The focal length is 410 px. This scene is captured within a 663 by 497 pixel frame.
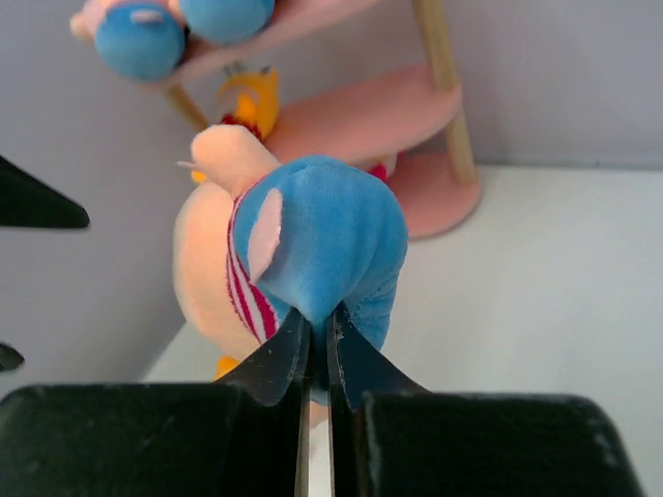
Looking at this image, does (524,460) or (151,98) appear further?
(151,98)

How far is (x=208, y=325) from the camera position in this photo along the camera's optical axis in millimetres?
192

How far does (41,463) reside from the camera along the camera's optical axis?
30 mm

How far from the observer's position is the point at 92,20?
40.5 centimetres

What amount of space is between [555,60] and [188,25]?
1.488ft

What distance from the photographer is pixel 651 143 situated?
54.4cm

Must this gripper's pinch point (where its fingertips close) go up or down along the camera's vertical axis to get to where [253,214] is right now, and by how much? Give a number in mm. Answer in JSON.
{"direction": "up", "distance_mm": 32}

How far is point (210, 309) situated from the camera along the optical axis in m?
0.187

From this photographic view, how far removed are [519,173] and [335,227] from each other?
1.971ft

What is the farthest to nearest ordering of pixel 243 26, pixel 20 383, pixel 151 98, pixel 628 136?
pixel 151 98
pixel 20 383
pixel 628 136
pixel 243 26

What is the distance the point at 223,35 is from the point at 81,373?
590mm

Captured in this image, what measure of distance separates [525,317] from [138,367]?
0.666 m

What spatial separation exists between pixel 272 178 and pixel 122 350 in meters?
0.717

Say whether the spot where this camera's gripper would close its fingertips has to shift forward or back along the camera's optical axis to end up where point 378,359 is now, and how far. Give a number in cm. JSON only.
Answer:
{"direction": "back", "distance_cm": 5.9}

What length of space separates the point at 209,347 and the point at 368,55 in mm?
543

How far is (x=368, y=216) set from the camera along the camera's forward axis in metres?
0.130

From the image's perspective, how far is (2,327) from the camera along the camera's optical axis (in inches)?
22.71

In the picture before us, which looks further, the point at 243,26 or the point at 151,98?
the point at 151,98

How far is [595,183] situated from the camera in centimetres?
56.5

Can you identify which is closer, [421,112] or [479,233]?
[421,112]

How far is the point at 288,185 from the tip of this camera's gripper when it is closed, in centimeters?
4.8

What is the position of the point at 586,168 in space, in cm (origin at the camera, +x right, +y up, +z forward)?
(37.6, 12.3, 59.2)

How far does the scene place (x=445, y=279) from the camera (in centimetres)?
56.7

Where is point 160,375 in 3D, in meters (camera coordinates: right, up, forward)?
(-0.288, -0.207, 0.678)

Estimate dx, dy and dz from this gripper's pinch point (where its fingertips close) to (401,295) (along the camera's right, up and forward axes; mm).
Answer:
(103, -42, 431)

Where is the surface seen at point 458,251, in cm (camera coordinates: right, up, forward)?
(18.3, 0.1, 58.7)

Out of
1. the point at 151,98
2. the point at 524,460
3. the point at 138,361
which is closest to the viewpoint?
the point at 524,460
